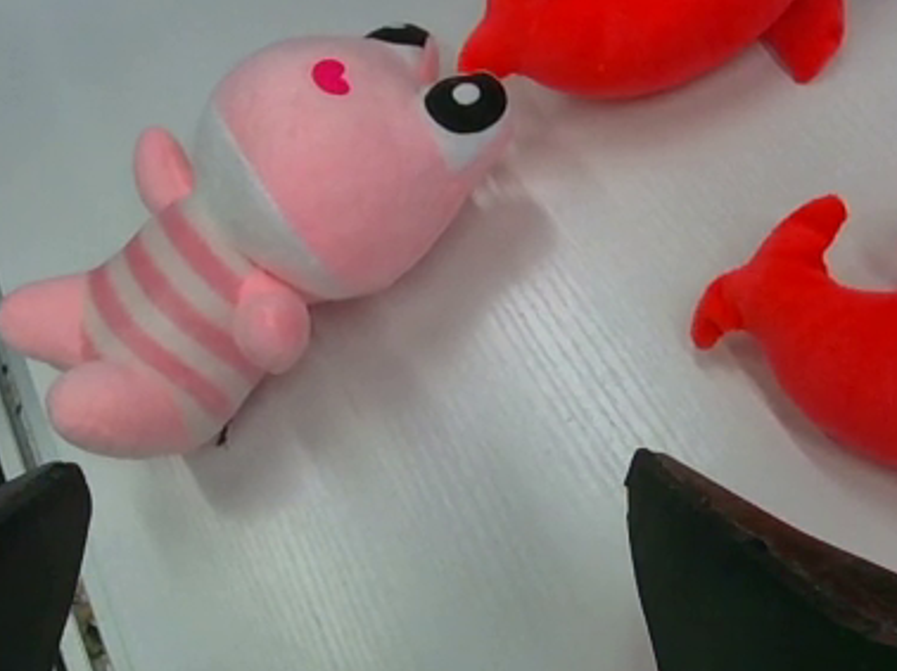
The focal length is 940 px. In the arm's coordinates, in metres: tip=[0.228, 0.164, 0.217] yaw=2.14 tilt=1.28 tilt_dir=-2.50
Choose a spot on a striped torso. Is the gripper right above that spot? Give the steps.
Striped torso: pixel (162, 302)
Where the gripper would land: (515, 623)
Offset right in the picture ≈ -0.108 m
Offset up in the picture ≈ 0.106 m
Picture right, in the arm's axes = (cos(yaw), sin(yaw)) = (cos(2.14), sin(2.14)) = (-0.539, 0.842)
Picture up, in the arm's axes = (-sin(yaw), cos(yaw)) = (-0.842, -0.539)
Move = offset right × picture right + offset up × picture up = -0.108 × (-0.539, 0.842) + 0.106 × (-0.842, -0.539) = (-0.031, -0.148) m
New position = tip + move = (0.228, 0.164) + (-0.031, -0.148) = (0.197, 0.016) m
Distance to move = √((-0.031)² + (-0.148)²) = 0.151 m
Lined up (within 0.02 m)? 0.151 ≥ 0.02, so no
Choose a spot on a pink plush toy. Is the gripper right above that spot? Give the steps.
Pink plush toy: pixel (338, 155)
Where the gripper would land: (515, 623)
Offset right in the picture ≈ -0.037 m
Offset up in the picture ≈ 0.139 m
Picture right, in the arm's axes = (cos(yaw), sin(yaw)) = (cos(2.14), sin(2.14)) = (-0.539, 0.842)
Picture up, in the arm's axes = (-sin(yaw), cos(yaw)) = (-0.842, -0.539)
Move = offset right × picture right + offset up × picture up = -0.037 × (-0.539, 0.842) + 0.139 × (-0.842, -0.539) = (-0.097, -0.106) m
New position = tip + move = (0.228, 0.164) + (-0.097, -0.106) = (0.131, 0.058) m
Distance to move = √((-0.097)² + (-0.106)²) = 0.144 m
Lined up (within 0.02 m)? 0.144 ≥ 0.02, so no
